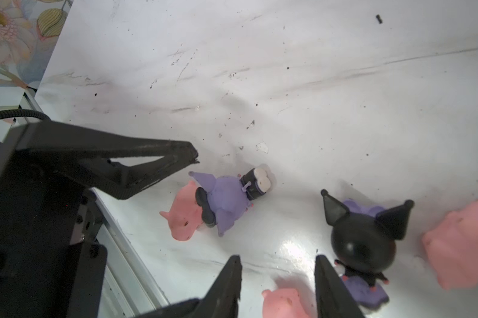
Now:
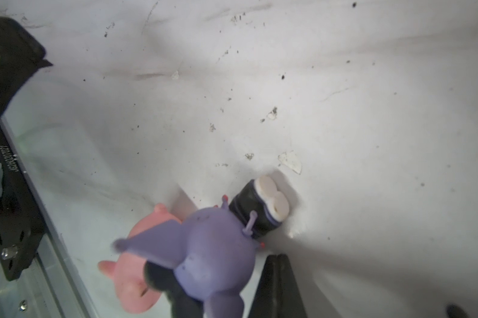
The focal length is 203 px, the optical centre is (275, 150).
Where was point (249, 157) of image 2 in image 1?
[241, 148]
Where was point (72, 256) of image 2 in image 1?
[126, 233]
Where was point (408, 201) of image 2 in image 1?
[316, 158]
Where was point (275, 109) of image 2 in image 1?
[253, 121]
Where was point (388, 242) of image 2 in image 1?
[309, 180]
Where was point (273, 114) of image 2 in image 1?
[253, 124]
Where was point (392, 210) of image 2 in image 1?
[310, 163]
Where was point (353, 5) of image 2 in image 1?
[287, 68]
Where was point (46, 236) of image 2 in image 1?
[103, 225]
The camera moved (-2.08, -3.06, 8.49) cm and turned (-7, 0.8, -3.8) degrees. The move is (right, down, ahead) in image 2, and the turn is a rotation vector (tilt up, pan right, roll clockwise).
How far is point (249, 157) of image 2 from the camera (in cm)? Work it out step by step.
Same point in image 1: (241, 148)
Lens distortion: small
With the camera's turn undone = (241, 148) rotated by (7, -0.8, 3.8) degrees = (239, 121)
Shift in y = 121 − 157 = -36 px
Pixels from centre = 121 − 150 = -29 px
Depth = (focal length × move down − pixels from centre × move ahead) ÷ shift = (203 × (-3.06) − (-29) × 8.49) ÷ (-36) = (-621.18 − (-246.21)) ÷ (-36) = -374.97 ÷ (-36) = 10.4 cm
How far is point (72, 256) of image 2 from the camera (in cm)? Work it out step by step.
Same point in image 1: (126, 233)
Lens distortion: small, but non-square pixels can throw off triangulation
Estimated depth ≈ 17.0 cm
